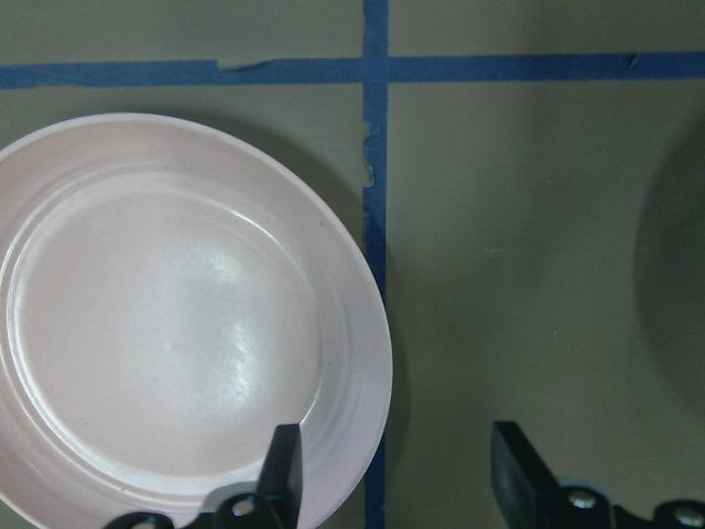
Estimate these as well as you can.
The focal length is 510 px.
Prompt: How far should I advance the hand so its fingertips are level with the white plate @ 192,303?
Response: 2.9 inches

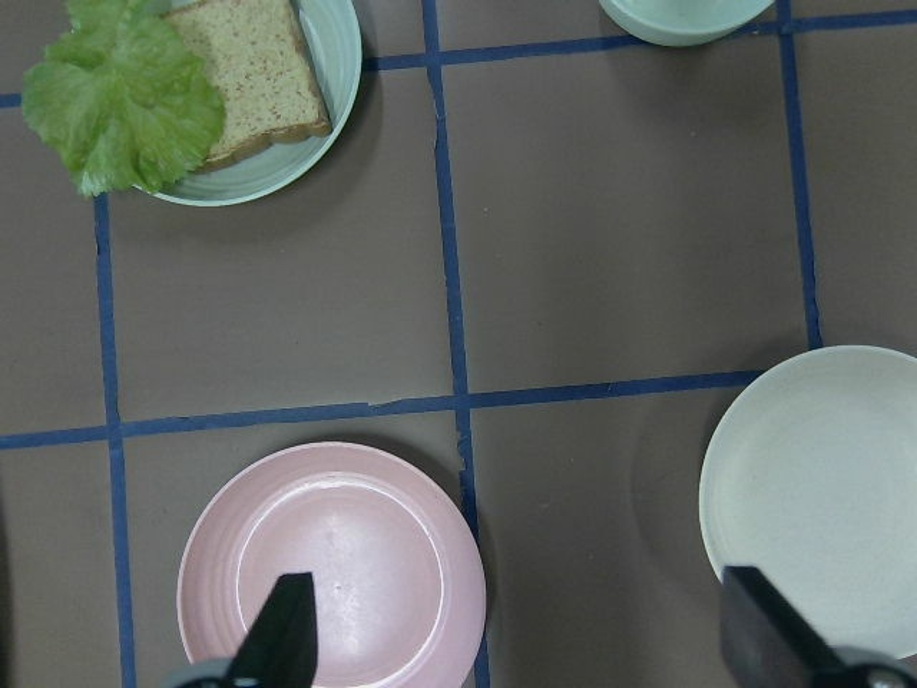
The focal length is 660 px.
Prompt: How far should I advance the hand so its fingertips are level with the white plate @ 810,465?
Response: 10.9 inches

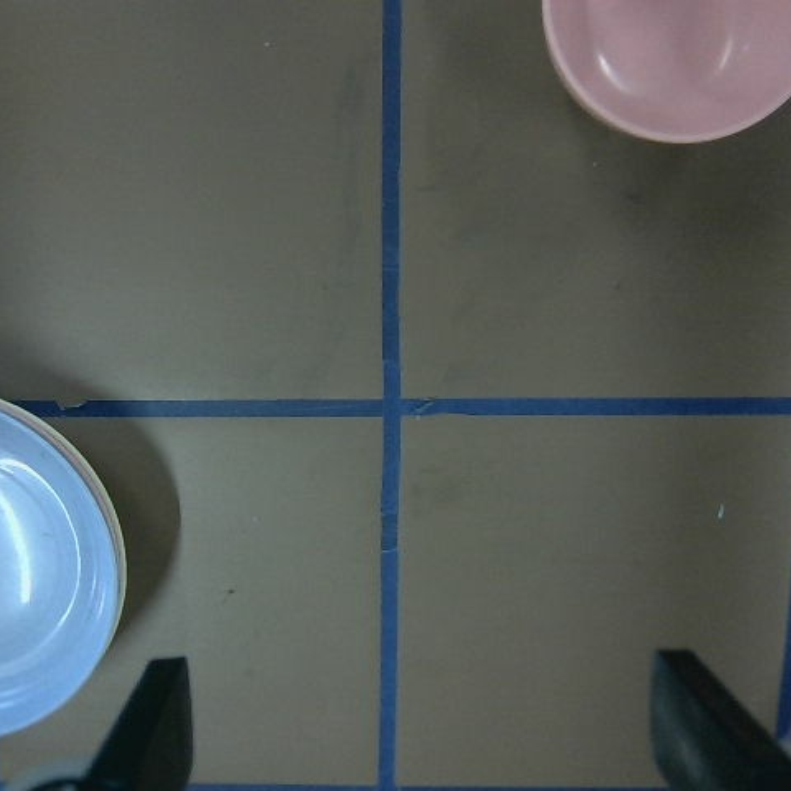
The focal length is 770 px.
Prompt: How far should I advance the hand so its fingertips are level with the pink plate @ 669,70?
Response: 10.5 inches

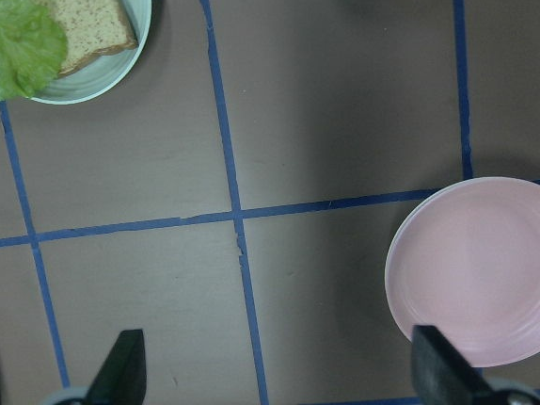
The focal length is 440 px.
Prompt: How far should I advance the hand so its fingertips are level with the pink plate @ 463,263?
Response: 11.4 inches

